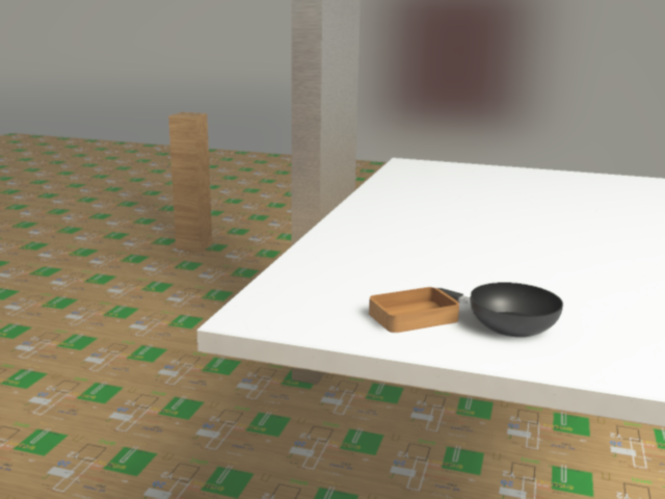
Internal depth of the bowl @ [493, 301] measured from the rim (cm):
3.1 centimeters
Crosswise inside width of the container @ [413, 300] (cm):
5.9 centimeters
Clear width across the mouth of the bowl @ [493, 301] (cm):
10.0 centimeters
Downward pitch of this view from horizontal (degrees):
19 degrees
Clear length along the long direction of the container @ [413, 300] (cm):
8.6 centimeters
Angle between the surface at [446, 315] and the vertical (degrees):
0 degrees
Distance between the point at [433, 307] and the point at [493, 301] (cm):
7.1 centimeters
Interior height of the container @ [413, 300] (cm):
1.9 centimeters
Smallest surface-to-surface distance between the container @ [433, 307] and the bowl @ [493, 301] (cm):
1.2 centimeters
